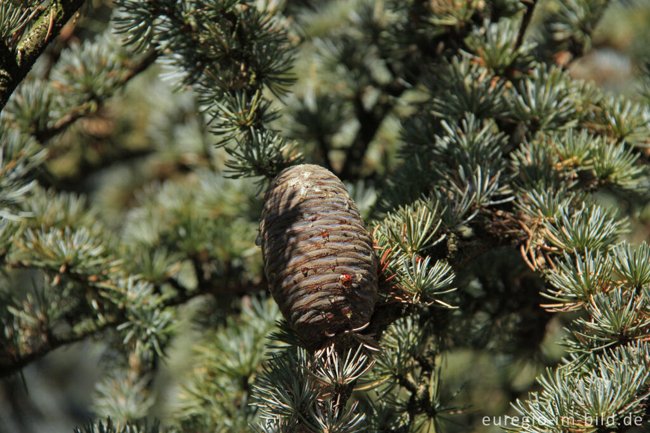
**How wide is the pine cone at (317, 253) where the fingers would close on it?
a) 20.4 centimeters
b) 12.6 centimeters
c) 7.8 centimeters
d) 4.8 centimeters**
d

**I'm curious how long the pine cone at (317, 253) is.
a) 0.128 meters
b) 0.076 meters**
b

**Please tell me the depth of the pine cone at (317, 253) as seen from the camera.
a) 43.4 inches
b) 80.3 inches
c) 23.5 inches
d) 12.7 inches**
d

